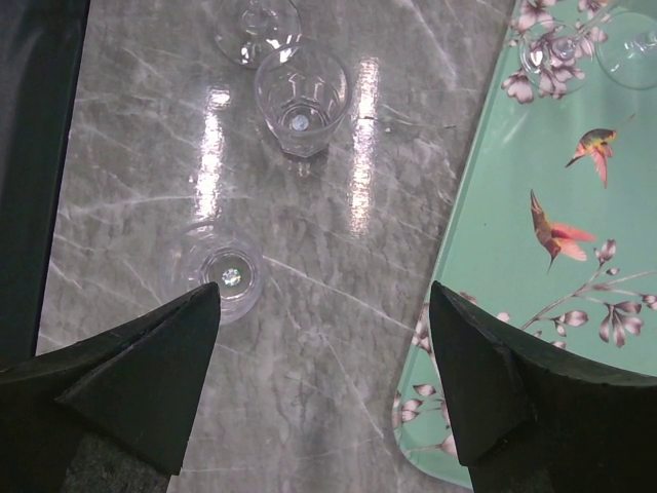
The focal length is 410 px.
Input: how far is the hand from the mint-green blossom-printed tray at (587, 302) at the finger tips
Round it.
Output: About 28 centimetres.
